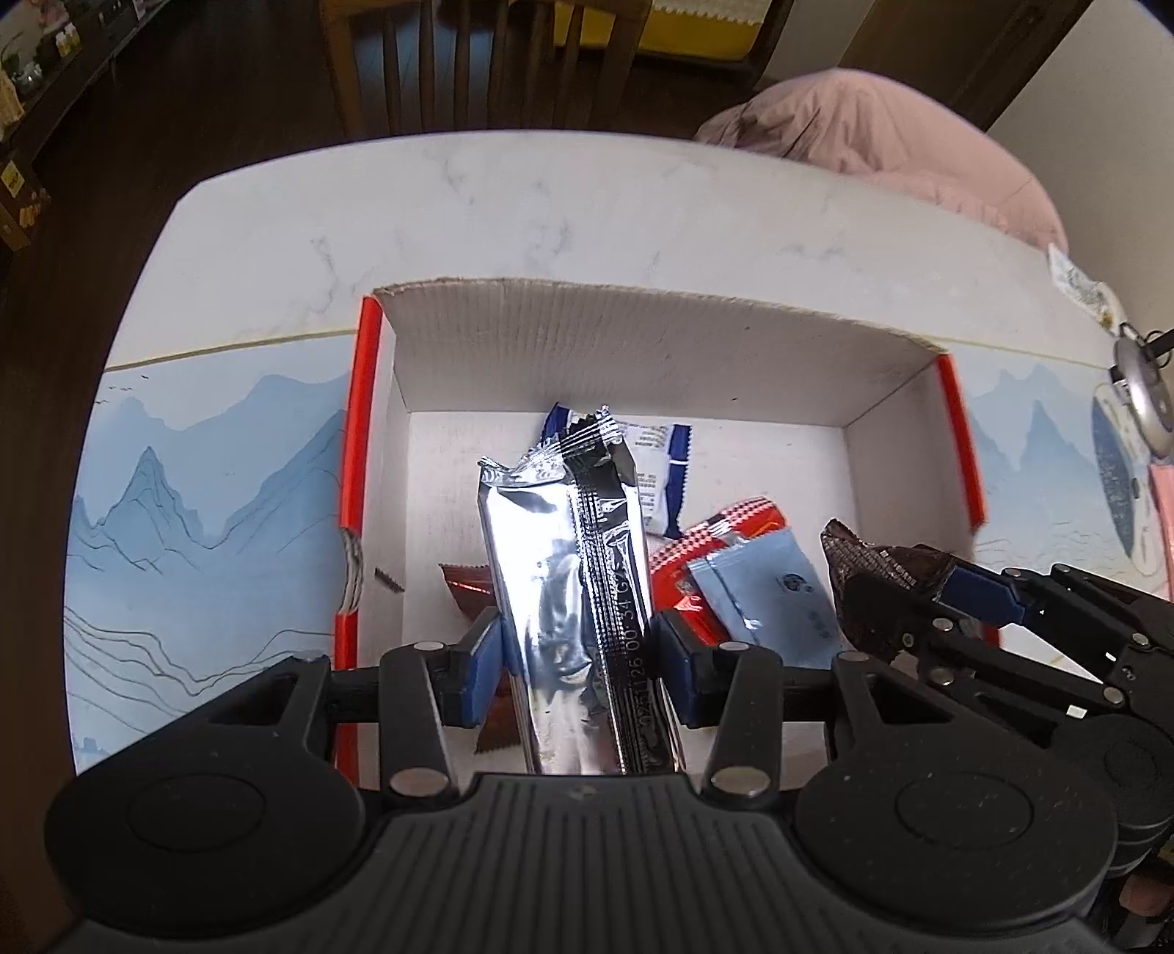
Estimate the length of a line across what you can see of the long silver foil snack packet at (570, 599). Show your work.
Real size ≈ 4.0 cm
Edges: (501, 611), (649, 587)
Size in the image = sqrt((649 - 501)^2 + (611 - 587)^2) = 150 px
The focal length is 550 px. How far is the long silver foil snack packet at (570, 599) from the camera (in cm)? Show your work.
Distance from the camera = focal length * real size / size in the image = 550 * 4.0 / 150 = 14.7 cm
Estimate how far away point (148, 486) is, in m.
0.256
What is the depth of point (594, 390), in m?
0.282
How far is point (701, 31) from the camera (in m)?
1.299
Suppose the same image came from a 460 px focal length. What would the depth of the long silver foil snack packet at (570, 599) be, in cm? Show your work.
Distance from the camera = focal length * real size / size in the image = 460 * 4.0 / 150 = 12.3 cm
